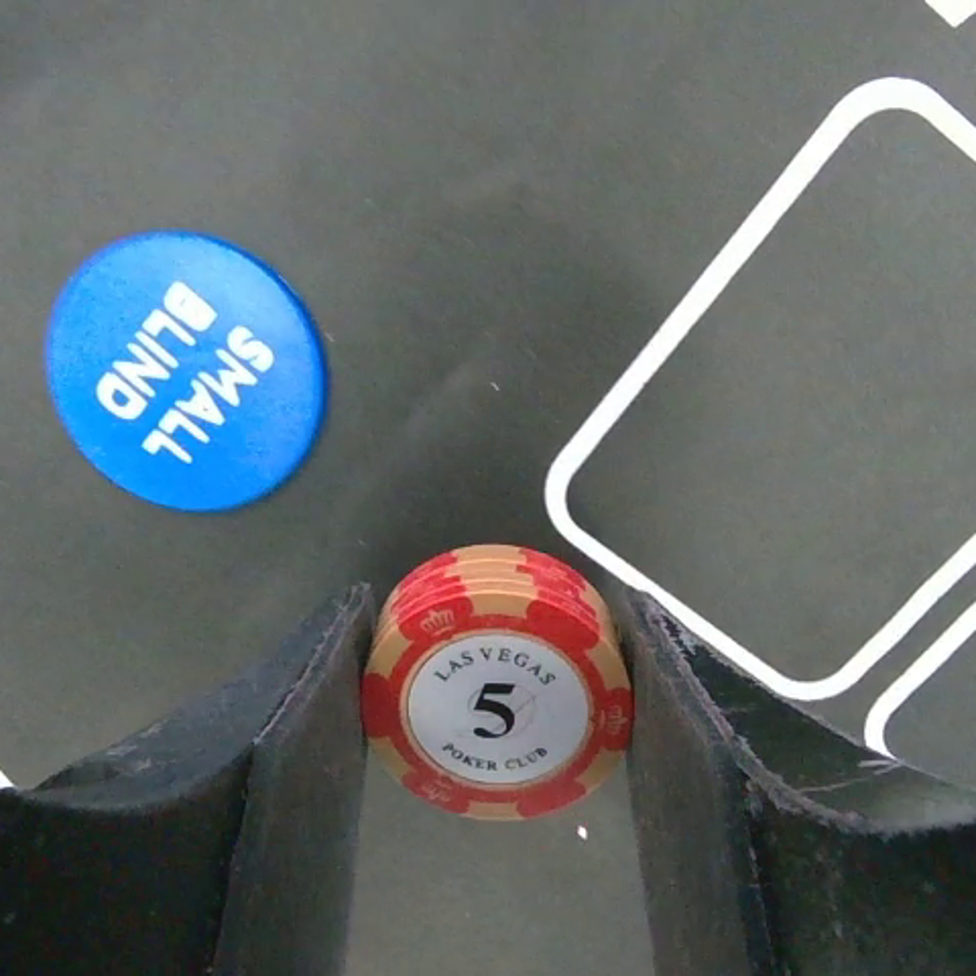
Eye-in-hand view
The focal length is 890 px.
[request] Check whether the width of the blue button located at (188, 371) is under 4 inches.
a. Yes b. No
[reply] a
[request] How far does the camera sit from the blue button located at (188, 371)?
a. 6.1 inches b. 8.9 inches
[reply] a
